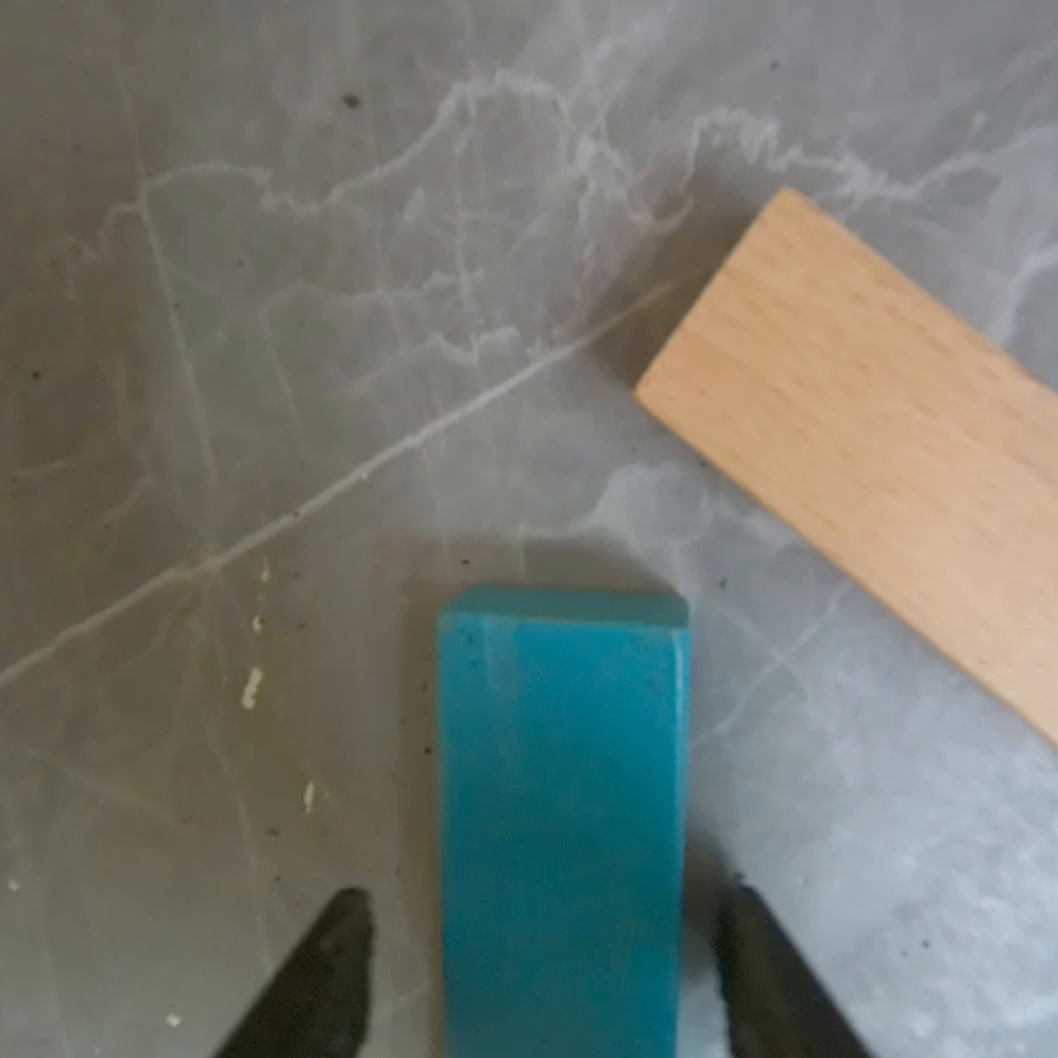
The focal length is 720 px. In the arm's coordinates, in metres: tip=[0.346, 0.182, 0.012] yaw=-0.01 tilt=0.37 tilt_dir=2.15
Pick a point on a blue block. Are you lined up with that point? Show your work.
Blue block: pixel (561, 669)
Where the gripper would land: (537, 931)
Error right in the image ≈ 0.004 m
Error up in the image ≈ 0.036 m
Image right, in the arm's axes = (cos(yaw), sin(yaw)) = (cos(-0.01), sin(-0.01)) = (1.000, -0.010)
Image up, in the arm's axes = (-sin(yaw), cos(yaw)) = (0.010, 1.000)
Move = error right × image right + error up × image up = 0.004 × (1.000, -0.010) + 0.036 × (0.010, 1.000) = (0.004, 0.036) m
Goal = tip + move = (0.346, 0.182) + (0.004, 0.036) = (0.350, 0.218) m
Distance to move = √(0.004² + 0.036²) = 0.036 m
Lined up (within 0.02 m)? 0.036 ≥ 0.02, so no
